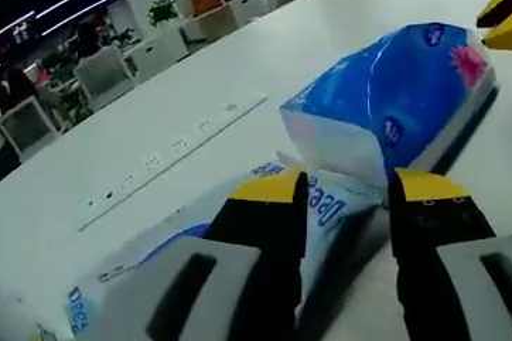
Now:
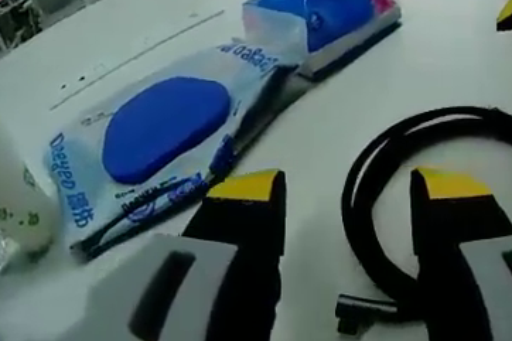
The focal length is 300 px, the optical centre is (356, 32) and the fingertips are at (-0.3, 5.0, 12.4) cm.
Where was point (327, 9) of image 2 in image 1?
[403, 106]
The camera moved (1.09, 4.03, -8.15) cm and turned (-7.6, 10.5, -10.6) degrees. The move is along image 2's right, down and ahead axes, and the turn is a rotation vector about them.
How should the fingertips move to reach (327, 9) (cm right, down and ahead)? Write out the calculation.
In image 1: (403, 106)
Lens distortion: small
Corrected for the turn = (403, 106) rotated by (7.6, -10.5, 10.6) degrees = (337, 67)
Shift in y = 67 − 9 = 58 px
Pixels from centre = 67 − 32 = 35 px
Depth = (focal length × move down − pixels from centre × move ahead) / shift = (300 × 4.03 − 35 × (-8.15)) / 58 = (1209 − (-285.25)) / 58 = 1494.25 / 58 = 25.8 cm
Right of the camera = (x − centre x) × depth / focal length = (327 − 356) × 25.8 / 300 = -2.5 cm
Down from the camera = (y − centre y) × depth / focal length = (9 − 32) × 25.8 / 300 = -2.0 cm
From the fingertips = (right, down, depth) − fingertips = (-2.5, -2.0, 25.8) − (-0.3, 5.0, 12.4) = (-2.2, -7.0, 13.4) cm
Between the fingers? no
